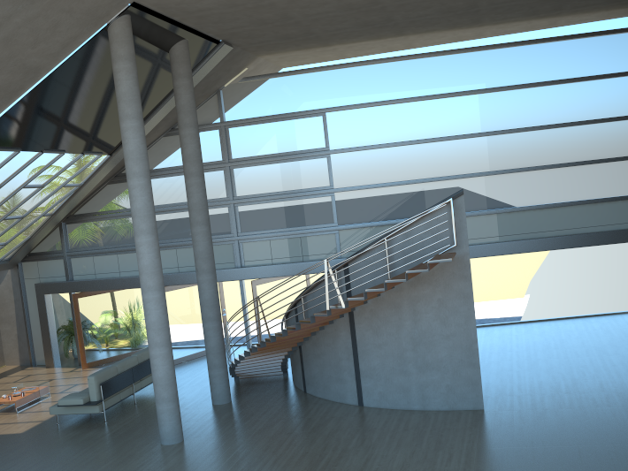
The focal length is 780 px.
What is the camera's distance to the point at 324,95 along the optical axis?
719 inches

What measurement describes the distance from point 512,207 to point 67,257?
11.4 meters

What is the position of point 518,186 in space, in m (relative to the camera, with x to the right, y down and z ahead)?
(4.68, -1.13, 17.98)

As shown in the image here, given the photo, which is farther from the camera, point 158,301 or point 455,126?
point 455,126

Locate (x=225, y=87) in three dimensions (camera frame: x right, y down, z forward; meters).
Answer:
(-2.11, -3.50, 18.70)

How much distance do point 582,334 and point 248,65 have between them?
9860mm

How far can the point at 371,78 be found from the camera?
59.4 ft

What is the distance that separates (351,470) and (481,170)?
9.31 m

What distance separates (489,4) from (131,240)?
33.5 ft

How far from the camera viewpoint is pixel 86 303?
2024cm

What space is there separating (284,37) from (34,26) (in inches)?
248

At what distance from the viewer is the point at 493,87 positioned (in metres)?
17.8

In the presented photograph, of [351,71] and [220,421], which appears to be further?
[351,71]

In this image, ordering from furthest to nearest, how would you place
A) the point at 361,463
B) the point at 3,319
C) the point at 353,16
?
the point at 3,319 → the point at 353,16 → the point at 361,463

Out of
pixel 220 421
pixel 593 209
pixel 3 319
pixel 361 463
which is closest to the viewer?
pixel 361 463

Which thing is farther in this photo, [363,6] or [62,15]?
[363,6]

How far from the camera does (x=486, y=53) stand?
17.9 metres

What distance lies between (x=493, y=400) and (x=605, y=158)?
725 centimetres

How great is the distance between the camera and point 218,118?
18799 millimetres

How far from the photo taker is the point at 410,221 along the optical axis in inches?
456

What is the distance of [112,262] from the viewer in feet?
65.7

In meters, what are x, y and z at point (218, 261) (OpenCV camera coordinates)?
(-2.34, 0.63, 19.08)

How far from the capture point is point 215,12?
1371 centimetres
